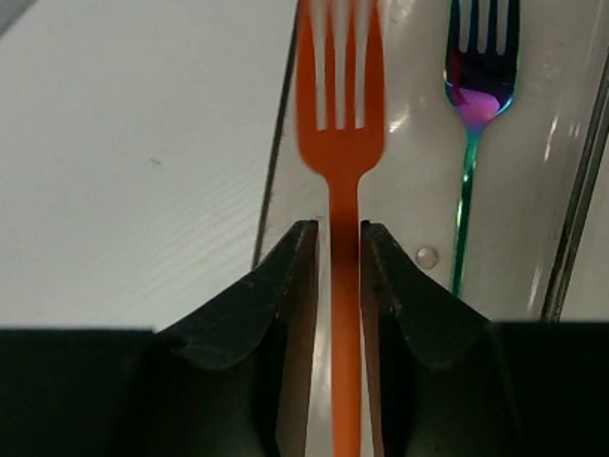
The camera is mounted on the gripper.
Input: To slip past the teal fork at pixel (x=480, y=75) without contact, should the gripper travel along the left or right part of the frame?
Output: left
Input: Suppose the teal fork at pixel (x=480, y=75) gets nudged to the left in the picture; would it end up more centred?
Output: yes
